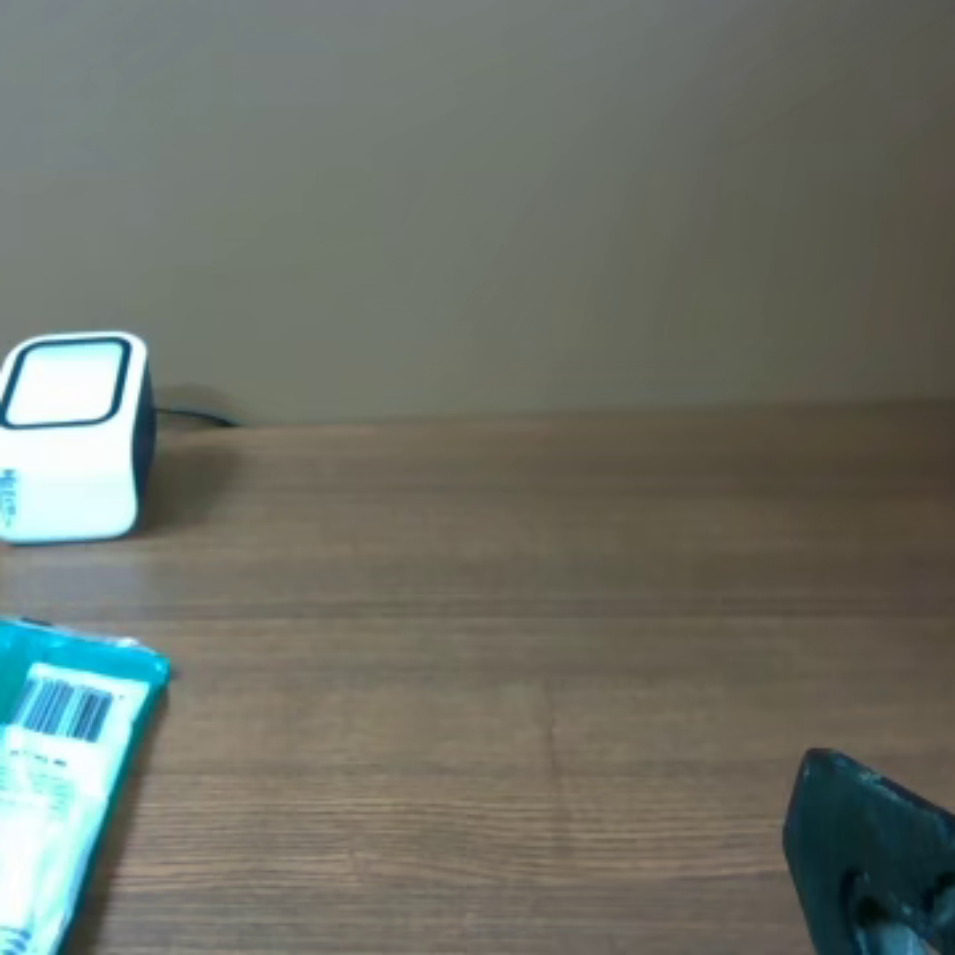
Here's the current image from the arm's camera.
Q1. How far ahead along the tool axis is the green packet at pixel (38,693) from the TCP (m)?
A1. 0.203

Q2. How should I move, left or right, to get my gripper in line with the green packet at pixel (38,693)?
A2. left

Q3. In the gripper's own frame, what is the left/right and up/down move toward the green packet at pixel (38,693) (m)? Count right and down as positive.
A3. -0.136, 0.151

